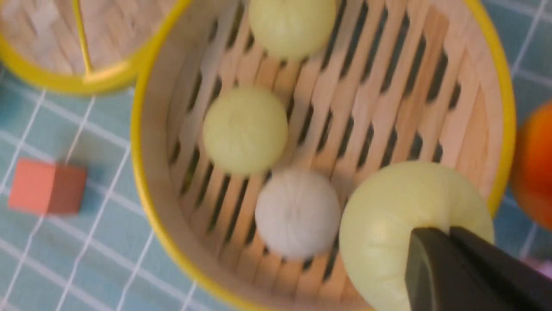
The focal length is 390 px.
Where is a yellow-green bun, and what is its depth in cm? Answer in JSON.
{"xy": [246, 119], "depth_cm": 24.1}
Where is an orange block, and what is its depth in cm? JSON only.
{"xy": [48, 184], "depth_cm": 29.6}
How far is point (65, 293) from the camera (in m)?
0.321
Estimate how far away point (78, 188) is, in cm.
32.2
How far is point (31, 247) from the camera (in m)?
0.333
